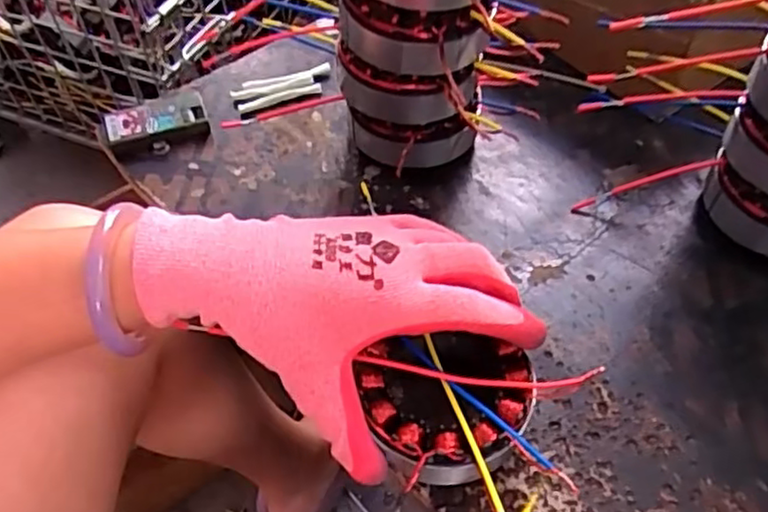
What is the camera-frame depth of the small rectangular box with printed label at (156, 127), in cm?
46.5
